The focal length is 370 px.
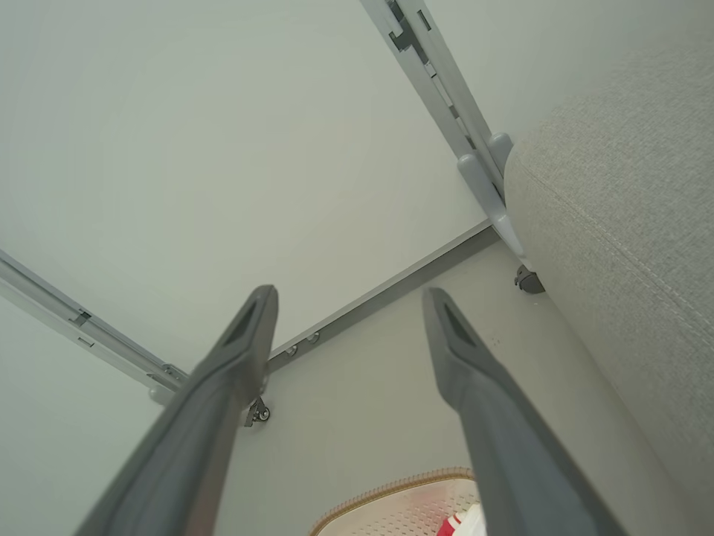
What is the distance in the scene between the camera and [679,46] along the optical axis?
13.83 inches

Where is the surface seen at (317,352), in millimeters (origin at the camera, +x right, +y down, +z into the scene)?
(-116, 250, 1060)

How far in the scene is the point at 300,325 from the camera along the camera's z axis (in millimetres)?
1007

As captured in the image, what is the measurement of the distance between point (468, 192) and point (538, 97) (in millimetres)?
213

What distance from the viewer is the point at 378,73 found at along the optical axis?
0.69 meters

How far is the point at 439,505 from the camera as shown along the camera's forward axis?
458 millimetres

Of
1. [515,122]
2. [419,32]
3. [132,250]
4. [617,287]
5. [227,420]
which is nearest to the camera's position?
[227,420]

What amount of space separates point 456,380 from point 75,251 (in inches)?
41.49

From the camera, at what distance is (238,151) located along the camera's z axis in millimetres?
752

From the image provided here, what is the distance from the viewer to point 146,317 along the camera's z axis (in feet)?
3.18

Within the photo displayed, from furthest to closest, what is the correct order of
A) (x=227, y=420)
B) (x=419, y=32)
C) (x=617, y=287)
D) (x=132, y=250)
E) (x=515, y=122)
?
(x=132, y=250)
(x=515, y=122)
(x=419, y=32)
(x=617, y=287)
(x=227, y=420)

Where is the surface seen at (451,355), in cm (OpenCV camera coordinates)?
(2.2, 2.0, 8.3)

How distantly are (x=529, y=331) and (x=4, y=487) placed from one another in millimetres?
1025

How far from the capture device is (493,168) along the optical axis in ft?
2.59

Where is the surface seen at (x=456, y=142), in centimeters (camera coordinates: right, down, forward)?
(20.2, -25.5, 76.6)

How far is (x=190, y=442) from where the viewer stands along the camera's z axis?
6.2 cm

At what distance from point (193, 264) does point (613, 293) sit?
0.86 m

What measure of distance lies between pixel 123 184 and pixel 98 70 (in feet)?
0.72

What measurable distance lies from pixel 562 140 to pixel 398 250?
20.25 inches

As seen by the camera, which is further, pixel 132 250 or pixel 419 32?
pixel 132 250

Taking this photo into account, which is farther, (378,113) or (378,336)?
(378,336)

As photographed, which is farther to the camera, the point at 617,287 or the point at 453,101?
the point at 453,101

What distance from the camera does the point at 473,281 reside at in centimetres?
86.4
